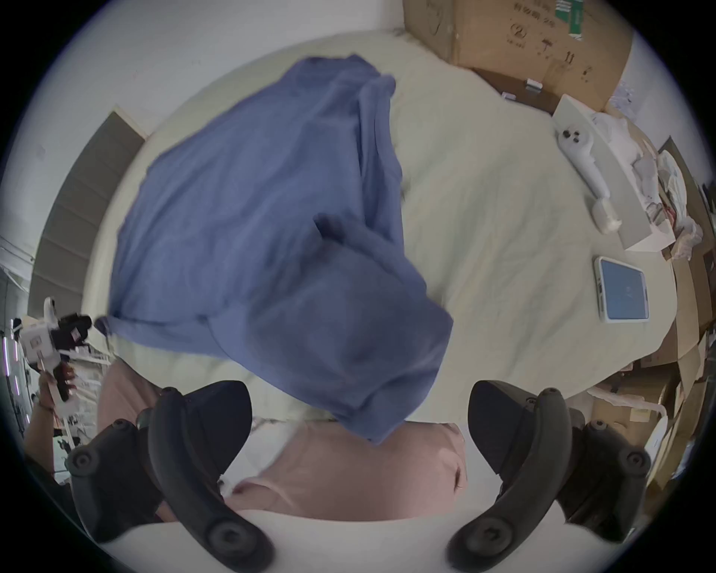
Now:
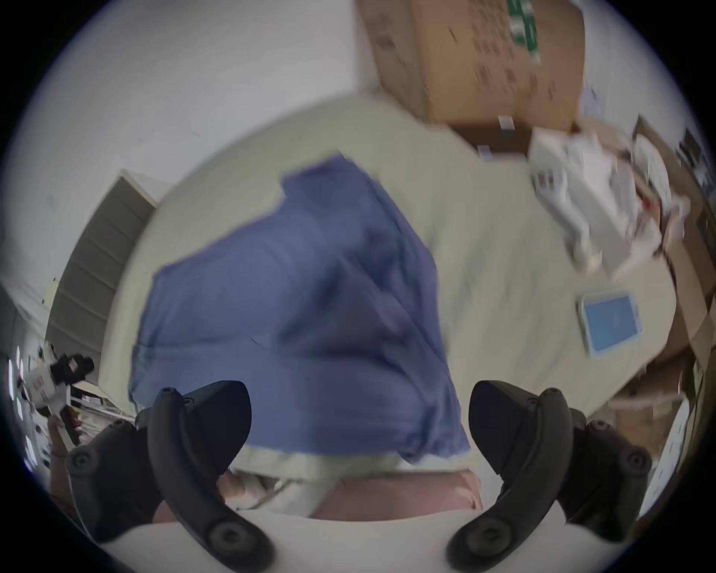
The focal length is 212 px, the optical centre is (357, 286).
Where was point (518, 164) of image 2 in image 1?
[543, 115]
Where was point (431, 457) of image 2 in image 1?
[413, 409]
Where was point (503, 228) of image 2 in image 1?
[522, 161]
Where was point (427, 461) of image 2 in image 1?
[408, 413]
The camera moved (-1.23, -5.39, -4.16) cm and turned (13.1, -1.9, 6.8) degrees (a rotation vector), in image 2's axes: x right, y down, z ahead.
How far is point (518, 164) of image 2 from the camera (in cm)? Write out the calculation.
Same point in image 1: (543, 115)
Lens distortion: too large to triangulate
Depth ≈ 29.8 cm
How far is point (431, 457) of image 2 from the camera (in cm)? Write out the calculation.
Same point in image 1: (413, 409)
Lens distortion: too large to triangulate
Depth ≈ 17.1 cm
